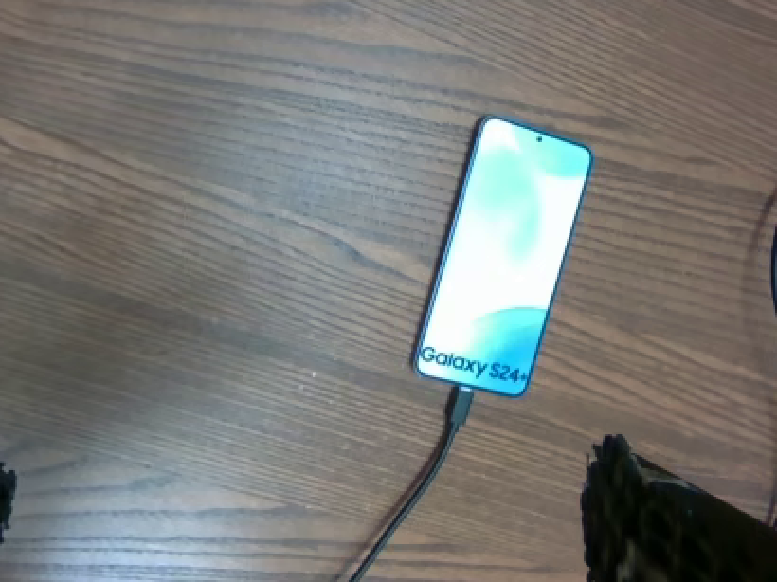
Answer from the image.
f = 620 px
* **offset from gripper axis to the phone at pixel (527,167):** 0.13 metres to the right / 0.04 metres down.
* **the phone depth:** 0.36 metres.
